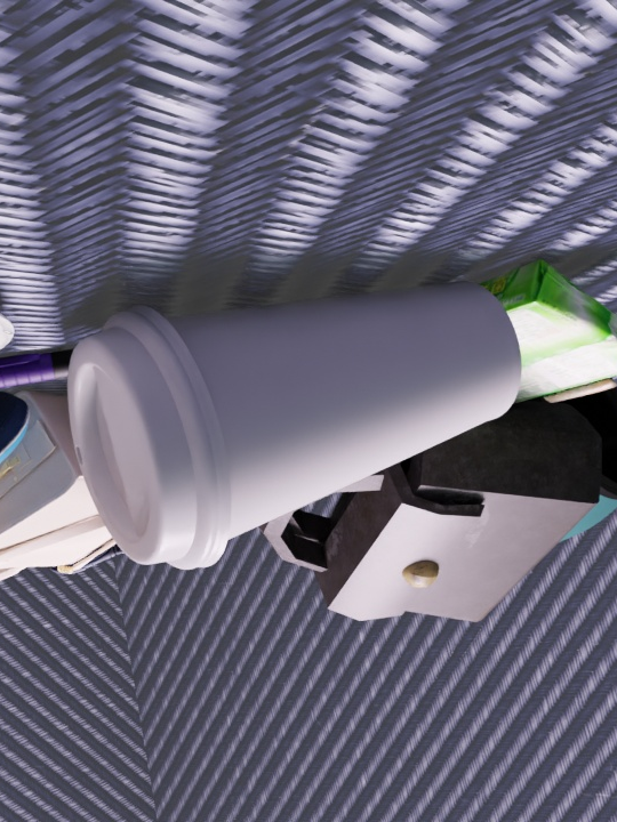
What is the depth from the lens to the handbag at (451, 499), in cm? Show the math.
Opposite edges: (286, 561), (587, 421)
Actual size across the view ~ 23.0 cm
Size in the image = sqrt((587 - 286)**2 + (561 - 421)**2) = 332 px
Focal length ~ 1050 px
Depth = focal length * actual size / size in the image = 1050 * 23.0 / 332 = 72.7 cm
